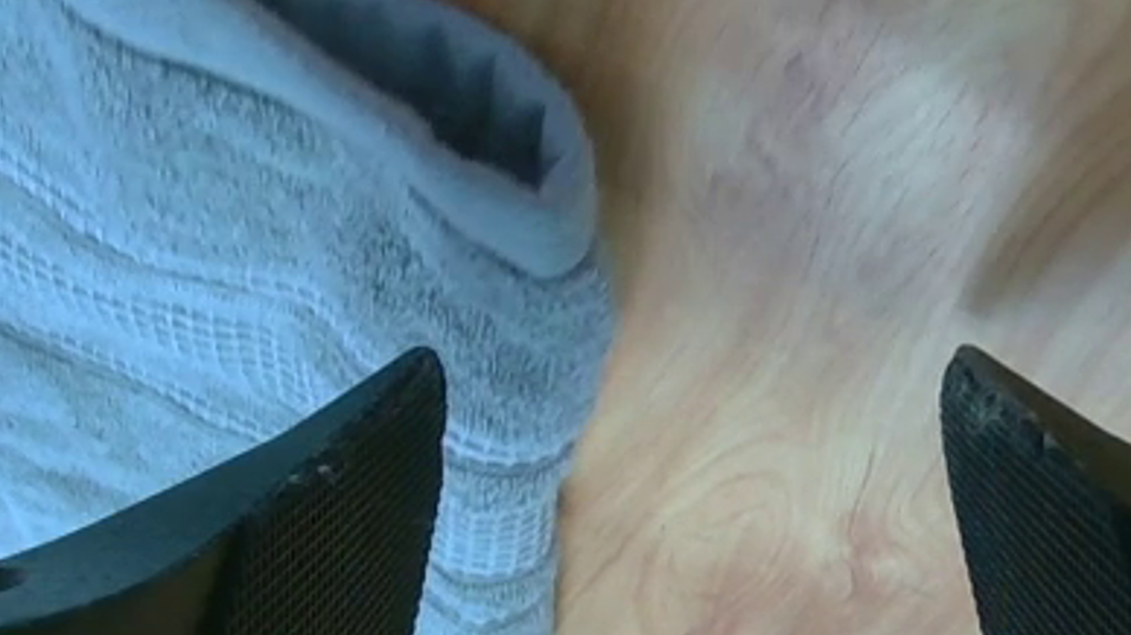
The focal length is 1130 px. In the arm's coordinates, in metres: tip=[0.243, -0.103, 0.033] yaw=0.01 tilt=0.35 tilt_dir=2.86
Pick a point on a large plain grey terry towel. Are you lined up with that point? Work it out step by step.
Large plain grey terry towel: pixel (138, 176)
Where the gripper would land: (742, 280)
Offset right in the picture ≈ -0.089 m
Offset up in the picture ≈ 0.009 m
Picture right, in the arm's axes = (cos(yaw), sin(yaw)) = (cos(0.01), sin(0.01)) = (1.000, 0.010)
Picture up, in the arm's axes = (-sin(yaw), cos(yaw)) = (-0.010, 1.000)
Move = offset right × picture right + offset up × picture up = -0.089 × (1.000, 0.010) + 0.009 × (-0.010, 1.000) = (-0.089, 0.008) m
Goal = tip + move = (0.243, -0.103) + (-0.089, 0.008) = (0.154, -0.095) m
Length of the move = √((-0.089)² + 0.008²) = 0.089 m
Lined up (within 0.02 m)? 0.089 ≥ 0.02, so no
